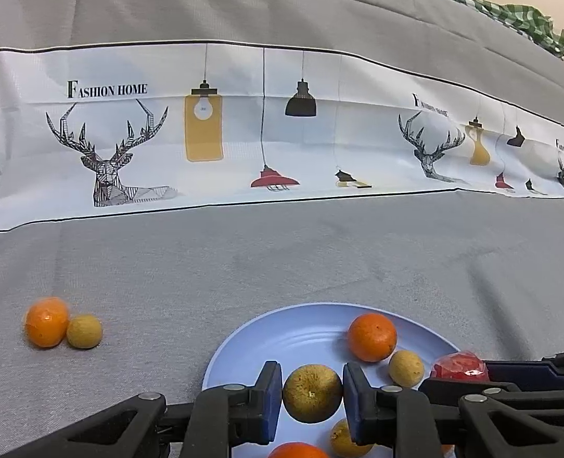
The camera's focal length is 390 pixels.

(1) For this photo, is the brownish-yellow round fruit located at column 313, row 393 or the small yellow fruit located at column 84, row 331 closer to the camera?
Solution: the brownish-yellow round fruit
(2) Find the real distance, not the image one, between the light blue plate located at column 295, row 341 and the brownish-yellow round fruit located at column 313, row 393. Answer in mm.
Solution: 165 mm
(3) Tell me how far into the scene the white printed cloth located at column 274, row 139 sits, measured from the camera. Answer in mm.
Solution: 654 mm
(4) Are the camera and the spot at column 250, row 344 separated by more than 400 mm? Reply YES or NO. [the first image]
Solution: NO
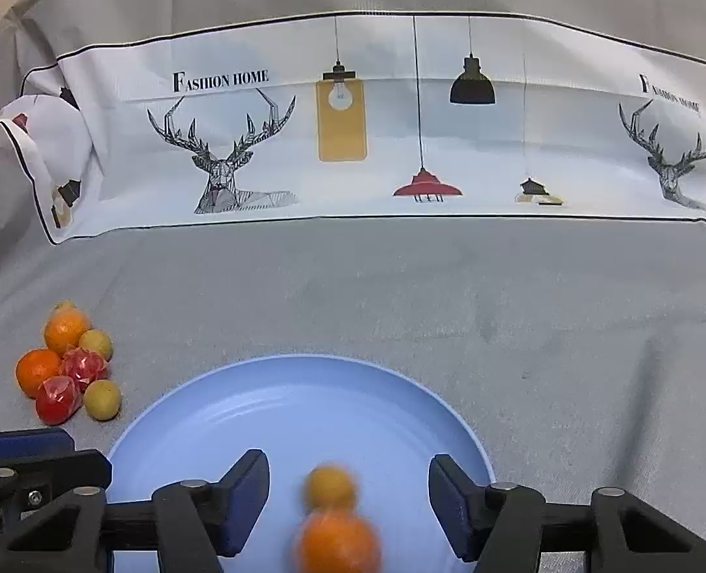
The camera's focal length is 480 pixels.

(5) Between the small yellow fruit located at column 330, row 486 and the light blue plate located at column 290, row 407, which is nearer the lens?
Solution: the small yellow fruit
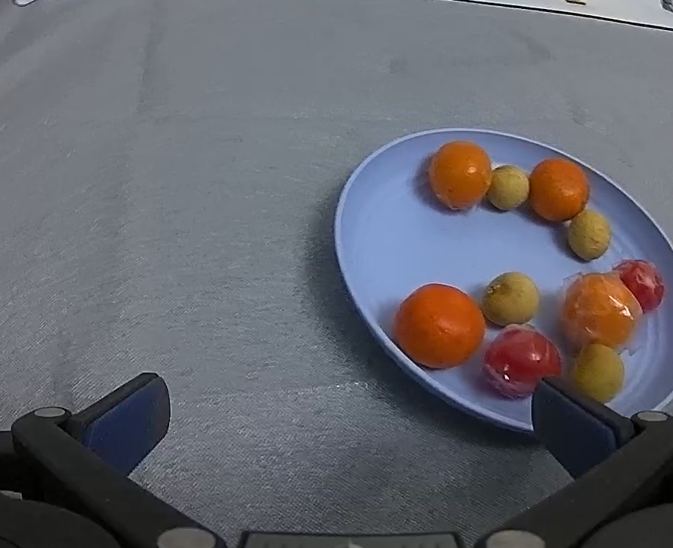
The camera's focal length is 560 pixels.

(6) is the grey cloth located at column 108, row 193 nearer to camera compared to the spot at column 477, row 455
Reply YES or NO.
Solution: NO
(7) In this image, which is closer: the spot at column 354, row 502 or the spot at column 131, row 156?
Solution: the spot at column 354, row 502
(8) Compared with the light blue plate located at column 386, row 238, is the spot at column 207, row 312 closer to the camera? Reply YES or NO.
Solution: YES
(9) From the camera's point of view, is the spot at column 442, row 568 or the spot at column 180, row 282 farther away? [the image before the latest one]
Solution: the spot at column 180, row 282
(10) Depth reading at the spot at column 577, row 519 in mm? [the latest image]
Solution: 65 mm
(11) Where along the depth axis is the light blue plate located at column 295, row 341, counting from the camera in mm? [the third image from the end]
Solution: 288 mm
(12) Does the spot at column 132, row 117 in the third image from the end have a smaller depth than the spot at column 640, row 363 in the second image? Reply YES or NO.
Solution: NO
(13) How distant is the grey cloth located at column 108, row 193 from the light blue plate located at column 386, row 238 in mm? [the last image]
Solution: 152 mm
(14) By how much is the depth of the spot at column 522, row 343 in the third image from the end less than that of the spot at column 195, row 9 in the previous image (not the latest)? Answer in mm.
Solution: 245 mm
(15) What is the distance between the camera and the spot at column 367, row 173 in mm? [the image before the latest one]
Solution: 602 mm
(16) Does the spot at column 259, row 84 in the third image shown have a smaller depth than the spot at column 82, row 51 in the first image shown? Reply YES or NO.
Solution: YES
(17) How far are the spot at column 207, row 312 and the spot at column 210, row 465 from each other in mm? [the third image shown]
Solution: 73 mm
